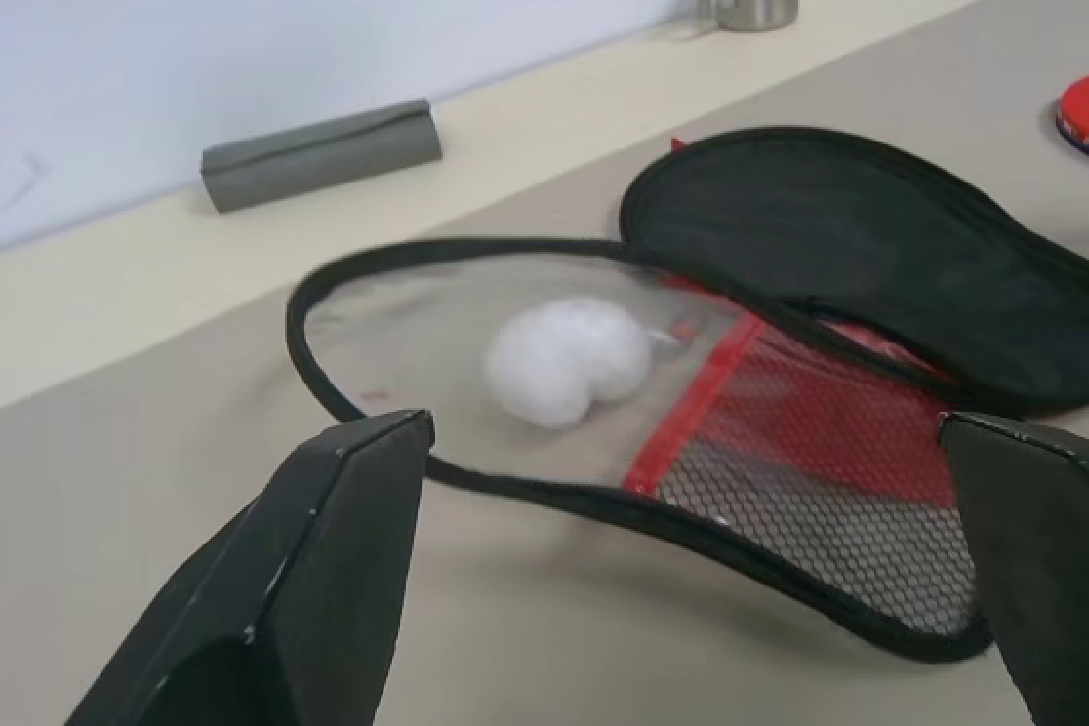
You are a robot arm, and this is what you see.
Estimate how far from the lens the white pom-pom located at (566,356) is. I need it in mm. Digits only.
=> 306
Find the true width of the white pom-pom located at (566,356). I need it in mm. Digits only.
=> 45
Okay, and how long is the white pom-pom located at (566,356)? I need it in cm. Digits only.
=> 6.9
